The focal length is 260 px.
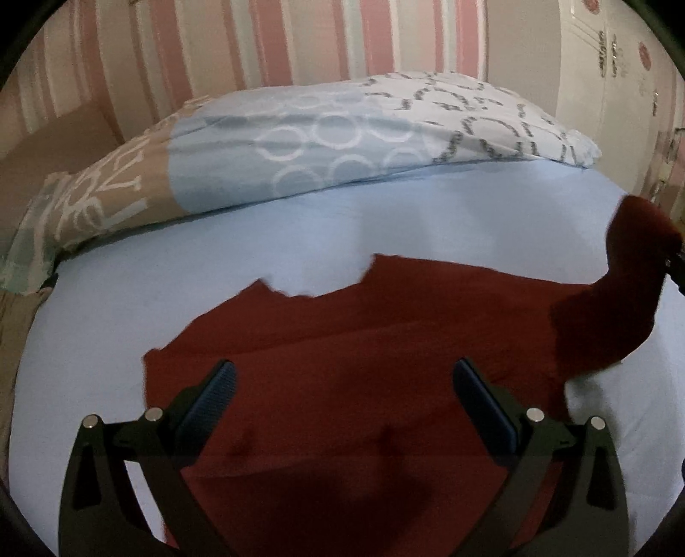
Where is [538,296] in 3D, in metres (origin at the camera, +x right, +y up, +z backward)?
(0.240, -0.017, -0.259)

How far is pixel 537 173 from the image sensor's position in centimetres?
44.8

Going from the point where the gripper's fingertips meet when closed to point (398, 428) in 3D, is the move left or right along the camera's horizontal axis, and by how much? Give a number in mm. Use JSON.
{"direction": "right", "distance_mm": 45}

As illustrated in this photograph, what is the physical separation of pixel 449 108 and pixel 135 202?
2.358 ft

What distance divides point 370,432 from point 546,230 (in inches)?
16.01

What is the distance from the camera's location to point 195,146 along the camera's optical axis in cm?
40.6

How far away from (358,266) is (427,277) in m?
0.087

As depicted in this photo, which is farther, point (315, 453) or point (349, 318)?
point (349, 318)

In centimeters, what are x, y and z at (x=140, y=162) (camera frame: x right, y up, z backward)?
(-43.1, 25.5, -39.8)

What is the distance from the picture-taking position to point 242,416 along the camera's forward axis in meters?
0.202

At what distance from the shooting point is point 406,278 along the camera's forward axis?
28.9 centimetres

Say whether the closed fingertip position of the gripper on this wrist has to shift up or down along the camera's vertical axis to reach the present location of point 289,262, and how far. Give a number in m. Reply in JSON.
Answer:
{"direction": "up", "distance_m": 0.061}

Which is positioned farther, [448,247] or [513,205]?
[513,205]

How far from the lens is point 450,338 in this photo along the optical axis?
0.235 metres

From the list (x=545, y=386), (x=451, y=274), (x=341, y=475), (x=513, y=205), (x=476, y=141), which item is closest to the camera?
(x=341, y=475)

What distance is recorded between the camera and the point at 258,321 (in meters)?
0.272

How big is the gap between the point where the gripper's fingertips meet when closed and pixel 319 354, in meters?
0.115

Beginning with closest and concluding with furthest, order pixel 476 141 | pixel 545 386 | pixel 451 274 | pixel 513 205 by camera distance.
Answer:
1. pixel 545 386
2. pixel 451 274
3. pixel 513 205
4. pixel 476 141

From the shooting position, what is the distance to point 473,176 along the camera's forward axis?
446 mm

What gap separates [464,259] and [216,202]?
1.415 ft

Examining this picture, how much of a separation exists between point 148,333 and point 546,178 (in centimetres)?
80.7

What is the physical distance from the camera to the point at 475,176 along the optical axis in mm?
447

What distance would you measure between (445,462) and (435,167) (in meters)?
0.478

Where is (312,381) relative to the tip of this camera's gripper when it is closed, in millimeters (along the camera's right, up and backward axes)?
(-27, -53, -91)

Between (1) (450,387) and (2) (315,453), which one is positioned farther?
(1) (450,387)

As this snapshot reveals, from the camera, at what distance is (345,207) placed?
0.420m

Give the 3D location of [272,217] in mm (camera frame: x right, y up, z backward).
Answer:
(-118, 108, -423)
